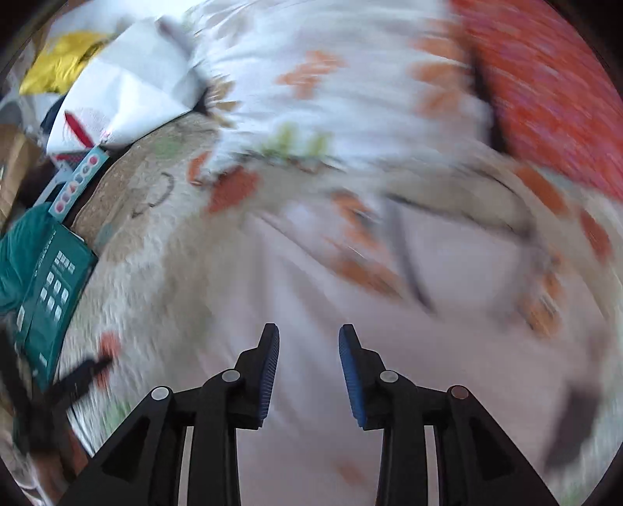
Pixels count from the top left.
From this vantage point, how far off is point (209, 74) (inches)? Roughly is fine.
12 inches

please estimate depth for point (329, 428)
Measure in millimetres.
156 millimetres

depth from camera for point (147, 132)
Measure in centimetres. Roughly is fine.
42 centimetres

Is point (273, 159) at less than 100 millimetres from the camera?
no

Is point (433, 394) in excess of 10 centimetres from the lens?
no

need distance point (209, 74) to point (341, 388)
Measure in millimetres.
501 millimetres

